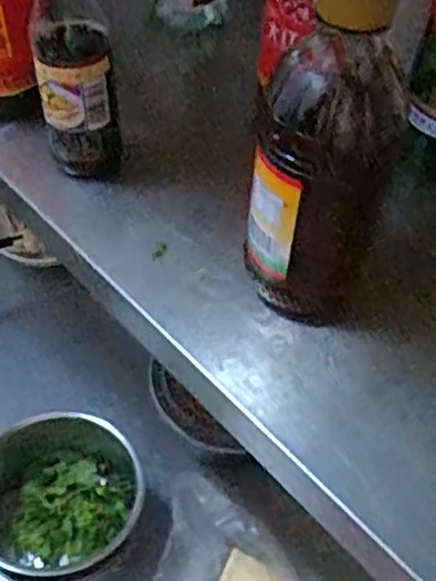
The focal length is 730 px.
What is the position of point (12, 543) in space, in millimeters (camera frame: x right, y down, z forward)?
(-189, 232, 666)

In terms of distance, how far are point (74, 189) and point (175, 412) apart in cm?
30.3

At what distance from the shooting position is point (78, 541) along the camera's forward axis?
2.218 ft

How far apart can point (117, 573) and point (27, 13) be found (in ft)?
1.628

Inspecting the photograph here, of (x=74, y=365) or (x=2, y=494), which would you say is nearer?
(x=2, y=494)

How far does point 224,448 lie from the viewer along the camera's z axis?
724 mm

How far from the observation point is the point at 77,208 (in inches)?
19.44

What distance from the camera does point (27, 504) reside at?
2.260 feet

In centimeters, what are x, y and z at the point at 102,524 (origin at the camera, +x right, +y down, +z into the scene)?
(-10.8, 21.9, 68.2)

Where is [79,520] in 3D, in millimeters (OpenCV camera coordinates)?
(-131, 217, 684)

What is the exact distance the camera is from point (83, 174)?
1.573ft

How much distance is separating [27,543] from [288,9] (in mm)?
510

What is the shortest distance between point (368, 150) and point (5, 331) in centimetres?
63.0

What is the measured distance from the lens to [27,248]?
916 mm

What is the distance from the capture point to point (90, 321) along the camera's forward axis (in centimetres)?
88.9

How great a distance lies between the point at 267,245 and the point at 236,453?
390 mm

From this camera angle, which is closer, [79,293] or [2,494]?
[2,494]

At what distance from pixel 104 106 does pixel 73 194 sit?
0.075m

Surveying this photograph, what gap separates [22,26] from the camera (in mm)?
458

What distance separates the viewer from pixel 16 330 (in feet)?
2.885
